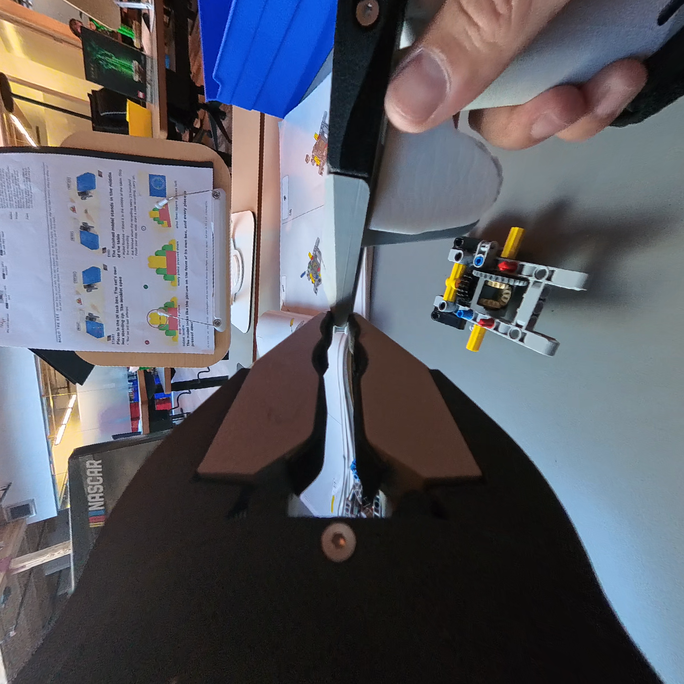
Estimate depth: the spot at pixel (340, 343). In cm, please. 27
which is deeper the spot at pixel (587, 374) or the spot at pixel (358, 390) spot at pixel (587, 374)
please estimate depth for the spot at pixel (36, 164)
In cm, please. 41
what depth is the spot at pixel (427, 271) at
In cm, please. 22
